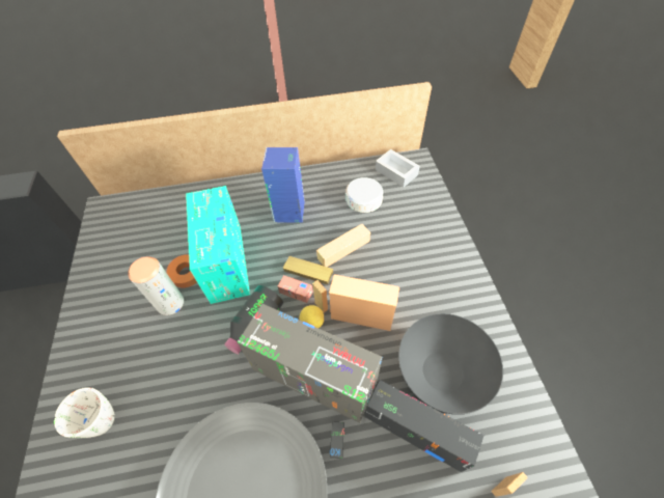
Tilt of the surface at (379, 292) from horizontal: 0 degrees
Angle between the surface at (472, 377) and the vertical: 53 degrees
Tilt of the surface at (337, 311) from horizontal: 90 degrees
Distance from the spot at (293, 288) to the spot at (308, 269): 6.2cm
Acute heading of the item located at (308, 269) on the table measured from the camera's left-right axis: 20 degrees
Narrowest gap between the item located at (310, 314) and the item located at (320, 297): 0.7cm
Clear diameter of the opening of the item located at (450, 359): 16.5cm
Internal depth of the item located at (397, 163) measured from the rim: 2.2cm
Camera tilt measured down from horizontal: 55 degrees
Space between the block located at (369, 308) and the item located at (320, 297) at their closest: 1.0cm
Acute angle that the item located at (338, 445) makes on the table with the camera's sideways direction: 86 degrees
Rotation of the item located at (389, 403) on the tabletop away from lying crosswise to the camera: 29 degrees
